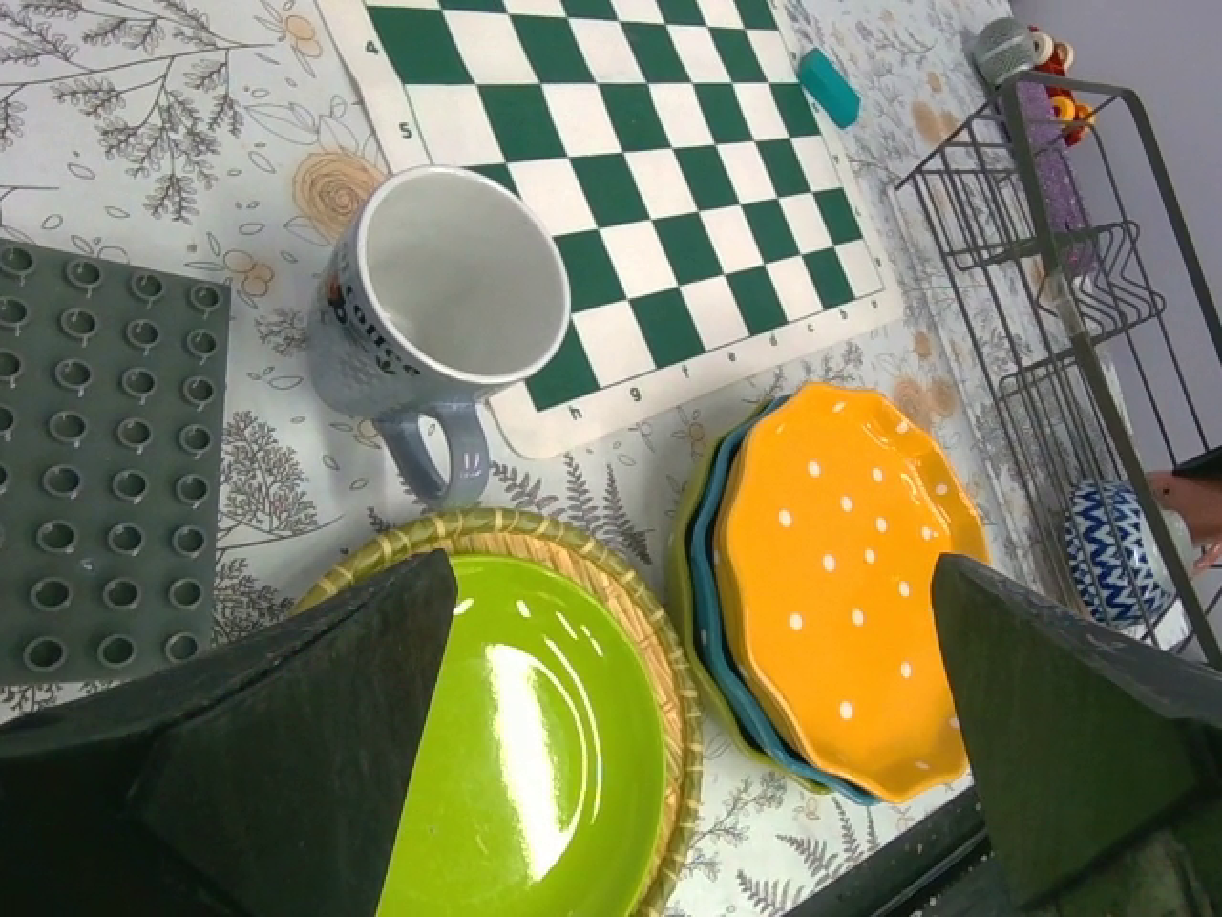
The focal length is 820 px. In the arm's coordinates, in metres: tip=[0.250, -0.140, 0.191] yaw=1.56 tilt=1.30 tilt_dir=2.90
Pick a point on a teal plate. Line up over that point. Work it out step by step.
Teal plate: at (707, 597)
Going straight down, the gripper lands at: (350, 656)
Error right in the image: about 0.129 m
Error up in the image: about 0.031 m
Image right, in the arm's axes = (cos(yaw), sin(yaw)) = (cos(1.56), sin(1.56)) = (0.011, 1.000)
Image up, in the arm's axes = (-sin(yaw), cos(yaw)) = (-1.000, 0.011)
Move = error right * image right + error up * image up = 0.129 * (0.011, 1.000) + 0.031 * (-1.000, 0.011) = (-0.030, 0.129) m
Goal = tip + move = (0.250, -0.140) + (-0.030, 0.129) = (0.220, -0.011) m
Distance to move = sqrt((-0.030)^2 + 0.129^2) = 0.132 m
Lined up to begin with (within 0.02 m)? 0.132 >= 0.02, so no
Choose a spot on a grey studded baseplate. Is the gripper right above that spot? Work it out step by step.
Grey studded baseplate: at (39, 459)
Going straight down, the gripper lands at: (350, 656)
Error right in the image: about -0.097 m
Error up in the image: about 0.045 m
Image right, in the arm's axes = (cos(yaw), sin(yaw)) = (cos(1.56), sin(1.56)) = (0.011, 1.000)
Image up, in the arm's axes = (-sin(yaw), cos(yaw)) = (-1.000, 0.011)
Move = error right * image right + error up * image up = -0.097 * (0.011, 1.000) + 0.045 * (-1.000, 0.011) = (-0.046, -0.097) m
Goal = tip + move = (0.250, -0.140) + (-0.046, -0.097) = (0.204, -0.237) m
Distance to move = sqrt((-0.046)^2 + (-0.097)^2) = 0.107 m
Lined up (within 0.02 m)? 0.107 >= 0.02, so no
